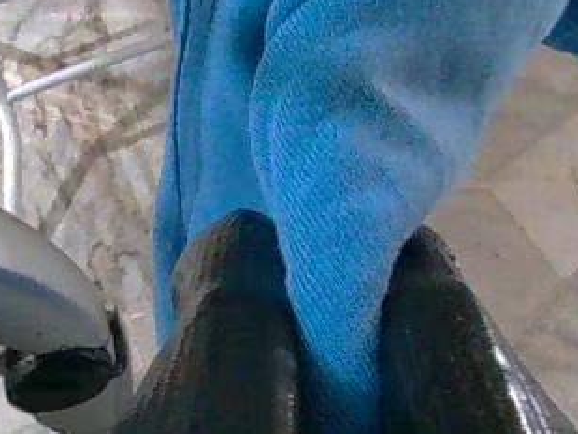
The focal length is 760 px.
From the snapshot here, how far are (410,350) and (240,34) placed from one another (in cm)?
5.6

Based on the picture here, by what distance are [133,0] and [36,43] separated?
0.595 ft

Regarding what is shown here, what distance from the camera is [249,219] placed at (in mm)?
80

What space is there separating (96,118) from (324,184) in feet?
3.732

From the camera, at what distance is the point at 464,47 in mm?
97

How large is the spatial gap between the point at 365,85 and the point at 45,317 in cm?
47.2

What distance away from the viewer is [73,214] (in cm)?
106.4

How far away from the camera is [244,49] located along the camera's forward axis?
0.339 ft

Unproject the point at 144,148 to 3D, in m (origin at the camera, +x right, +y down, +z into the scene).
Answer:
(-0.214, -0.100, 1.118)

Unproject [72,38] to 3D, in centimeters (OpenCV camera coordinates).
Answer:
(-36.8, -30.2, 127.1)

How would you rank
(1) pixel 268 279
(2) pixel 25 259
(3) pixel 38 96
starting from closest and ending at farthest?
(1) pixel 268 279 → (2) pixel 25 259 → (3) pixel 38 96

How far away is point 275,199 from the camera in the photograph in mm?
77

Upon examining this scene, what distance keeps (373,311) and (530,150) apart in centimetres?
102.4

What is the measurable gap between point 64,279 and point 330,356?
1.590 feet

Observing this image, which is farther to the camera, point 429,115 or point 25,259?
point 25,259

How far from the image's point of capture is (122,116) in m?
1.157

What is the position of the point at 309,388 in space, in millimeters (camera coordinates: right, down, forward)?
(2, 15, 66)

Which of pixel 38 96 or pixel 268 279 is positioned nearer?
pixel 268 279

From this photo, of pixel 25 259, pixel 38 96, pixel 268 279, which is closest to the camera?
pixel 268 279

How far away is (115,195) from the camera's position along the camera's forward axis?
107.6 cm

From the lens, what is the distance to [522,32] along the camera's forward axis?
110 mm

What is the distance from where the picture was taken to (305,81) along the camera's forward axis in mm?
82

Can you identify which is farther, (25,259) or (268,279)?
(25,259)
